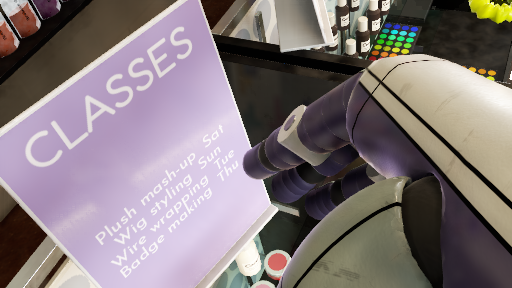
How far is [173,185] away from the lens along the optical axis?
440 mm

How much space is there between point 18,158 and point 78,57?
1.877 meters

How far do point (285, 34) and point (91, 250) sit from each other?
50.3cm

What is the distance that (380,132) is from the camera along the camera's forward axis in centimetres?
10.5

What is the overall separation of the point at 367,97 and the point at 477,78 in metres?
0.025

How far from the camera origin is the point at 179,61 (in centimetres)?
39.5

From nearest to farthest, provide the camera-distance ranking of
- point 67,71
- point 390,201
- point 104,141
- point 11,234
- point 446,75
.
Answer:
1. point 390,201
2. point 446,75
3. point 104,141
4. point 11,234
5. point 67,71

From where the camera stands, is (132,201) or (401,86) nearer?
(401,86)

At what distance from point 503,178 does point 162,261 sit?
1.409 feet

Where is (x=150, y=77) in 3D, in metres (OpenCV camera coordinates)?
(-0.082, -0.052, 0.379)

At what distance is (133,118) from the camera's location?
1.249 ft

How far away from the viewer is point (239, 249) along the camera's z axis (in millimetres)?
540

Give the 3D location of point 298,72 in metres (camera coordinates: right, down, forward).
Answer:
(0.063, -0.107, 0.726)

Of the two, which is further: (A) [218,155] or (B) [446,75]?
(A) [218,155]

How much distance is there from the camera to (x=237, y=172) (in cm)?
50.4

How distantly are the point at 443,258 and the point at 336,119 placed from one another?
0.075 metres

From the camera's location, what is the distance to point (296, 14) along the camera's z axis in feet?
2.676

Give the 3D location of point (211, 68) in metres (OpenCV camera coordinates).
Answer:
(-0.039, -0.066, 0.425)

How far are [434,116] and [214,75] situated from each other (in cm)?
35.2

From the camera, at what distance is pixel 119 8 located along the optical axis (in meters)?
2.214

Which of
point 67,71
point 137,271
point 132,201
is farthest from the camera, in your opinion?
point 67,71

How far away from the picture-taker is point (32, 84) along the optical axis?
74.18 inches

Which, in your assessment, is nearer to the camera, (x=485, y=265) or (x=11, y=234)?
(x=485, y=265)
